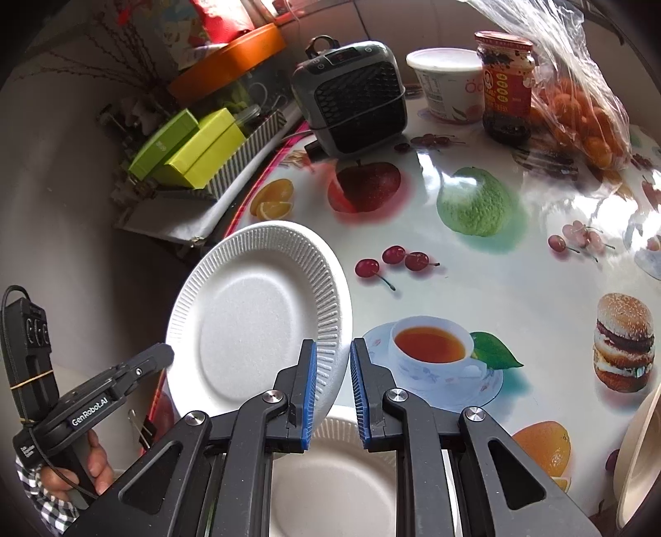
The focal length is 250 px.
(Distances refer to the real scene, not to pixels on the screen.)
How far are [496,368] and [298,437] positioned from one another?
14.2 cm

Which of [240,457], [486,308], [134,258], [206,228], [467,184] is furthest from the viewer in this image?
[134,258]

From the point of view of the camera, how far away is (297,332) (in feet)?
0.492

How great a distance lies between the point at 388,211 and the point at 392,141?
0.122 meters

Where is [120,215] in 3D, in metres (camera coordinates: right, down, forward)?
(-0.776, -0.245, 0.684)

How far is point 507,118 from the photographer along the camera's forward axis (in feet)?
0.611

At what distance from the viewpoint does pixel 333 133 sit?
0.242m

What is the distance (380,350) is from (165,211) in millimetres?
568

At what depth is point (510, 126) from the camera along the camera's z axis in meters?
0.192

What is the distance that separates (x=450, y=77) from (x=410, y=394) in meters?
0.318

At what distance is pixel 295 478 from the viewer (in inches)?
5.90

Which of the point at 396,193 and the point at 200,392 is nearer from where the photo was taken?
the point at 200,392

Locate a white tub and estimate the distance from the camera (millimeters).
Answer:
(448, 83), 206 millimeters

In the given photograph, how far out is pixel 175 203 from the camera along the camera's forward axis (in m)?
0.481

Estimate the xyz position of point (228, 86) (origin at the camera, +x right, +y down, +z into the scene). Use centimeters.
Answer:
(-21.2, -40.7, 38.4)

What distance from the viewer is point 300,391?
0.270 ft

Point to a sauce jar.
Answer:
(506, 83)

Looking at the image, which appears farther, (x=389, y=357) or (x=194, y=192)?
(x=194, y=192)

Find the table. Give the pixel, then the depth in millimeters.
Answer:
[475,289], 167 millimeters

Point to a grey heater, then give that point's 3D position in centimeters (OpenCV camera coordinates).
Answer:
(351, 95), at (2.2, -18.7, 20.7)

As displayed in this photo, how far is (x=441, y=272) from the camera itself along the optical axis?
0.185m
